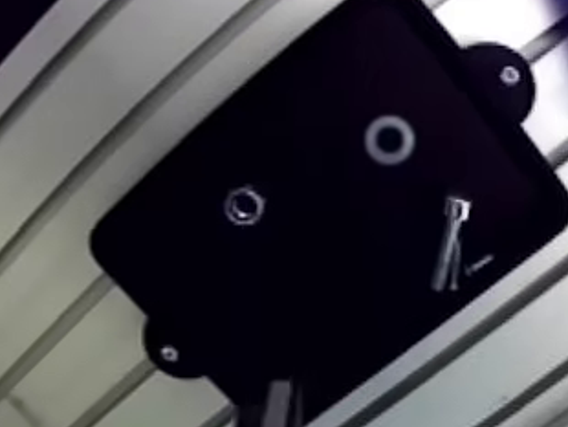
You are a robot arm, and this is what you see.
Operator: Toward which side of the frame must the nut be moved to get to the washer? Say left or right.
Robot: Right
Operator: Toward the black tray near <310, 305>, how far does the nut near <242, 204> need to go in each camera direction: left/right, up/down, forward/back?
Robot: 1.2 in to the right, 1.9 in down and 0.8 in forward
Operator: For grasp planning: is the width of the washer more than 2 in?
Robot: No
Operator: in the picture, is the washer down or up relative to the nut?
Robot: Up
